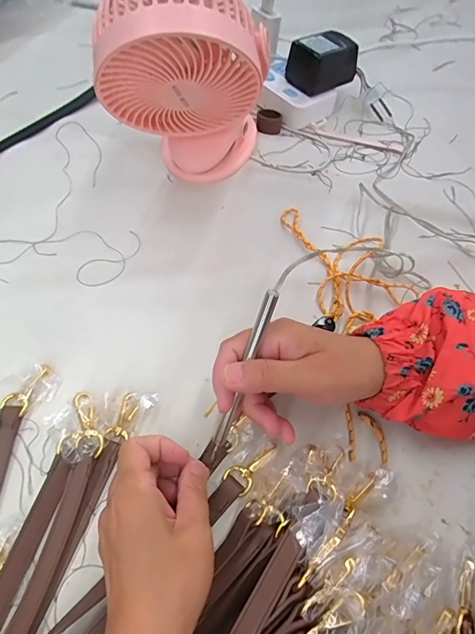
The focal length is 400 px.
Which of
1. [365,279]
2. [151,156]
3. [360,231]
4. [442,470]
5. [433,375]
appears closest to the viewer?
[433,375]

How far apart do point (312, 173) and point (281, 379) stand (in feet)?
0.943

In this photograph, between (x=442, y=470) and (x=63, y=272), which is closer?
(x=442, y=470)

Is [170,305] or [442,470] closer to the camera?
[442,470]

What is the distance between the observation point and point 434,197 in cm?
43.8

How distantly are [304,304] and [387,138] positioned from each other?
0.257 metres

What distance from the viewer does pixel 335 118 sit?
0.507 meters

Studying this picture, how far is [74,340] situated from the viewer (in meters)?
0.363

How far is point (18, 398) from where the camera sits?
0.328 m

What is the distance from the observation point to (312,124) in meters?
0.495

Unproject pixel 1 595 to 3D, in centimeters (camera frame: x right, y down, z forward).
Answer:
(-15.8, 18.7, 25.8)

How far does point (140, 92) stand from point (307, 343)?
0.257 meters

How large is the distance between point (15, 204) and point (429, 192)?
44.5 centimetres

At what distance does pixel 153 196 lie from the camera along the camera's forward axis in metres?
0.446

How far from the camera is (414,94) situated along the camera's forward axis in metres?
0.545

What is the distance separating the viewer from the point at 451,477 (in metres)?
0.302

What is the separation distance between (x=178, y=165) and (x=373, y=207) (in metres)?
0.216

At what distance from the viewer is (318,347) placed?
0.265 metres

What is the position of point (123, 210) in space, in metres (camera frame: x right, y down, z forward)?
(-0.121, -0.112, 0.435)

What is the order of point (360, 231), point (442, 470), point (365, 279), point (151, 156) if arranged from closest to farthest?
point (442, 470)
point (365, 279)
point (360, 231)
point (151, 156)

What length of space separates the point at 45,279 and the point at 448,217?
418 mm

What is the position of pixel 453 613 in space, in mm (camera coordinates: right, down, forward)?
(137, 188, 240)

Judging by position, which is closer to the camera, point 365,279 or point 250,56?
point 250,56
